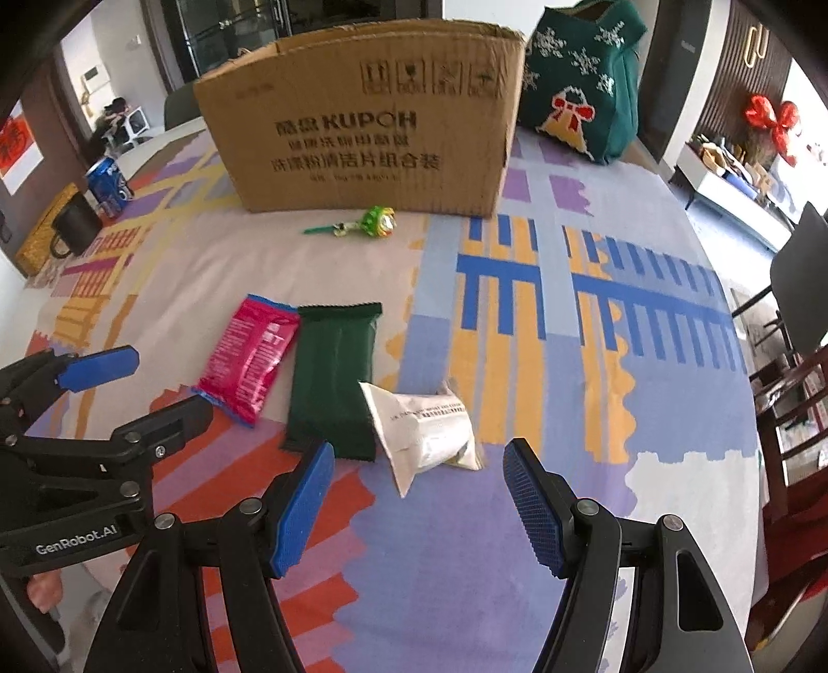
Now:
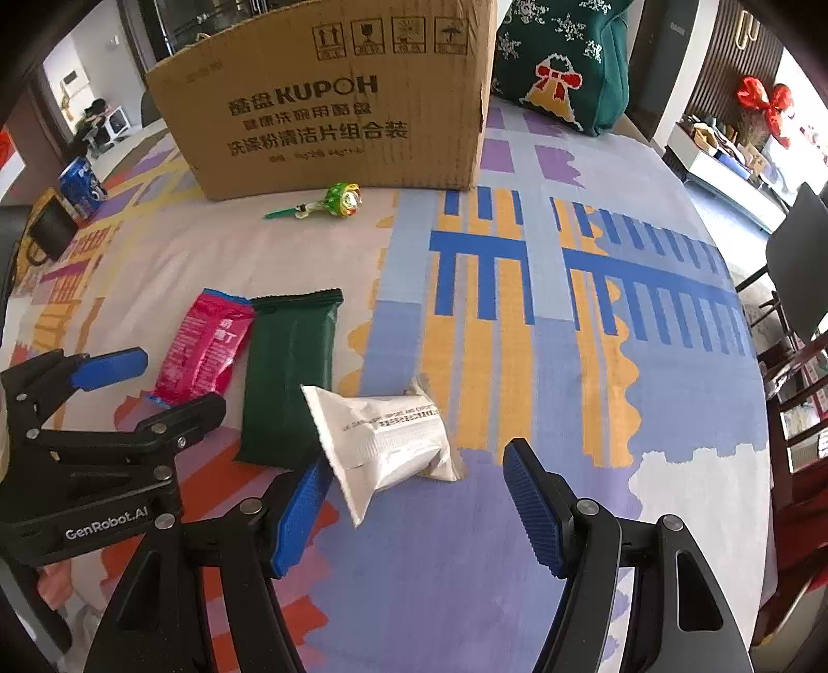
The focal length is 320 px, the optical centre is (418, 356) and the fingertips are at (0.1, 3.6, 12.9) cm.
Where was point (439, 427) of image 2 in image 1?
[467, 422]
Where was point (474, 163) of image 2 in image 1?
[497, 195]
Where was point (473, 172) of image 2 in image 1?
[496, 202]
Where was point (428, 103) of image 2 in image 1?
[459, 140]
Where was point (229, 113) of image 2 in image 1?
[275, 132]
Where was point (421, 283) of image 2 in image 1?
[449, 301]
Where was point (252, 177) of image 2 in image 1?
[291, 193]
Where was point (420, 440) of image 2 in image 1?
[453, 431]
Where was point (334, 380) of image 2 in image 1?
[374, 380]
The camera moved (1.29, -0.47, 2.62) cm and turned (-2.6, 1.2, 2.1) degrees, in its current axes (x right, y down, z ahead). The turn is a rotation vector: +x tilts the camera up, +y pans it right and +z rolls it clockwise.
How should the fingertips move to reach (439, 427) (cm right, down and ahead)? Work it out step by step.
Match in image 1: (467, 422)
Lens distortion: small
Without the rotation = (467, 422) rotated by (2.6, -1.2, -2.1) degrees = (462, 405)
Parallax in x = 462 - 439 = 23 px
Pixels from centre = 462 - 418 = 44 px
Depth = (focal length * move right - pixels from centre * move ahead) / parallax = (320 * 1.29 - 44 * 2.62) / 23 = (412.8 - 115.28) / 23 = 297.52 / 23 = 12.9 cm
Right of the camera = (x - centre x) * depth / focal length = (439 - 418) * 12.9 / 320 = 0.8 cm
Down from the camera = (y - centre y) * depth / focal length = (427 - 356) * 12.9 / 320 = 2.9 cm
From the fingertips = (right, down, depth) - fingertips = (0.8, 2.9, 12.9) - (0.1, 3.6, 12.9) = (0.7, -0.7, 0.0) cm
Is that point where the fingertips would close? yes
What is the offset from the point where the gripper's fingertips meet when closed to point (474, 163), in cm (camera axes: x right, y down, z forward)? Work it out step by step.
Match in image 1: (497, 195)
Lens distortion: too large to triangulate
Depth by eye ≈ 18.3 cm
Right of the camera ≈ 3.7 cm
Down from the camera ≈ -12.9 cm
From the fingertips = (right, down, depth) - fingertips = (3.7, -12.9, 18.3) - (0.1, 3.6, 12.9) = (3.6, -16.5, 5.4) cm
Is that point where the fingertips would close? no
